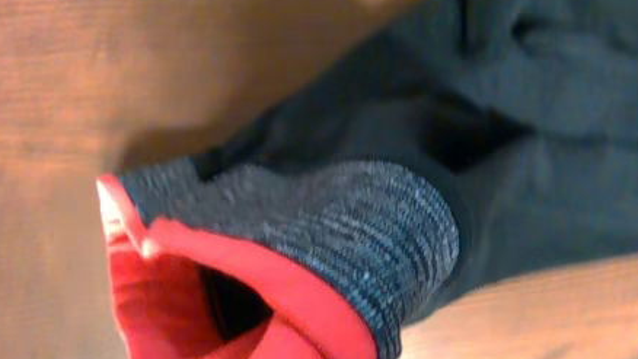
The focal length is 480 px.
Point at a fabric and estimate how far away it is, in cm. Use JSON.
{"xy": [519, 140], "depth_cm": 31.7}
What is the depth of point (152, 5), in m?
0.291
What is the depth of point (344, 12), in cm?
30.8
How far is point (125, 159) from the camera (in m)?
0.293
